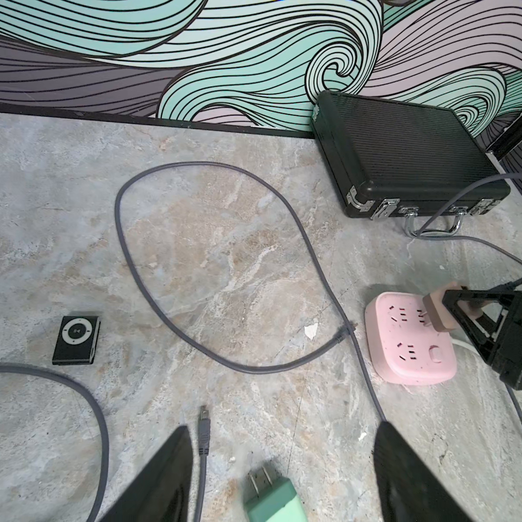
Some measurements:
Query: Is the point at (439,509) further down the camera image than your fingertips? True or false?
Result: True.
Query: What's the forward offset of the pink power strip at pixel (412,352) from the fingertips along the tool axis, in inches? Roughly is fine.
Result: Approximately 7 inches.
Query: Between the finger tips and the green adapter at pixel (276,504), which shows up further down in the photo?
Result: The green adapter at pixel (276,504) is further down in the photo.
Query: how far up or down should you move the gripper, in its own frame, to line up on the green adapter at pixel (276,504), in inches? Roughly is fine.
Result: The up/down move of the end effector in its own frame that lines it up with the green adapter at pixel (276,504) is 7 inches down.
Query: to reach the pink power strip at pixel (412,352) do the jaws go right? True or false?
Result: True
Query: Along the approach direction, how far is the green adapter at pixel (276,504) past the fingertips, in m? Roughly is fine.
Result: Close to 0.06 meters.
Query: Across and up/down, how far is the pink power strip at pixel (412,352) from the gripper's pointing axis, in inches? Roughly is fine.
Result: The gripper should go 6 inches to the right and 6 inches down.
